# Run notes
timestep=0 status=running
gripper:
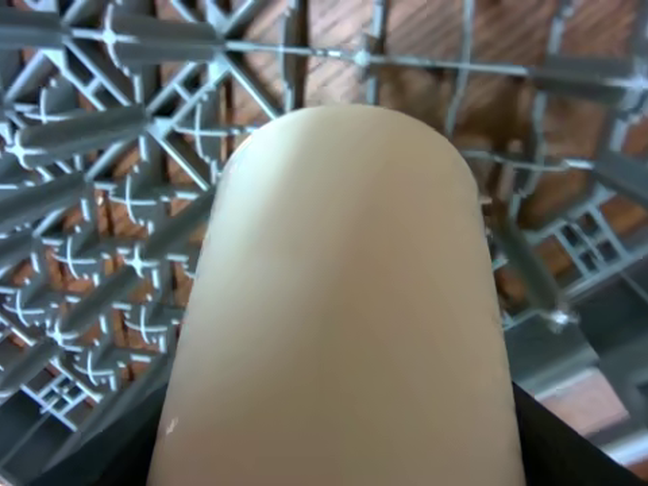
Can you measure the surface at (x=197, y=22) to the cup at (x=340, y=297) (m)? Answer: about 0.175 meters
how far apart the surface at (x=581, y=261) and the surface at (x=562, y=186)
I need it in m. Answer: about 0.040 meters
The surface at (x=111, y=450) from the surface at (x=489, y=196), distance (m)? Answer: about 0.189 meters
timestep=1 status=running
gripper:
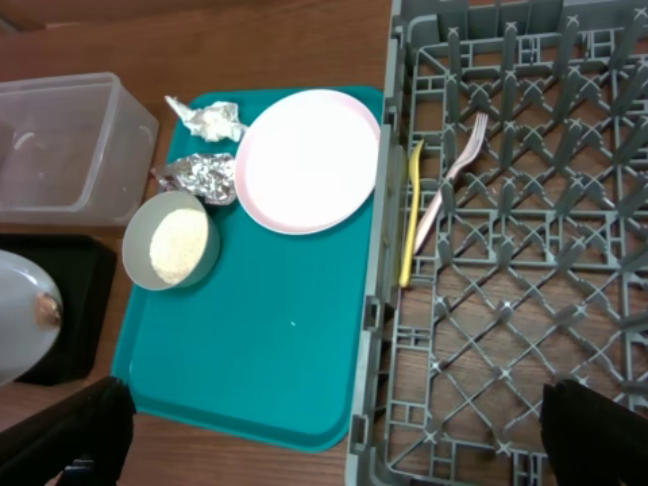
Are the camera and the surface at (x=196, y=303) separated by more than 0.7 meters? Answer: no
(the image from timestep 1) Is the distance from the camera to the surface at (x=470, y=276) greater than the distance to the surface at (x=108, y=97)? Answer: no
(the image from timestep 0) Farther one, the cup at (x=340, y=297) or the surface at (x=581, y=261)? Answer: the surface at (x=581, y=261)
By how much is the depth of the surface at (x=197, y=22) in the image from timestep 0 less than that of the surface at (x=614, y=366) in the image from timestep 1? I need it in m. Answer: 0.177 meters
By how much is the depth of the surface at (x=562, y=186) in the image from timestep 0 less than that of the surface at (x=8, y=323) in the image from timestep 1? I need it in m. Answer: 0.349 meters
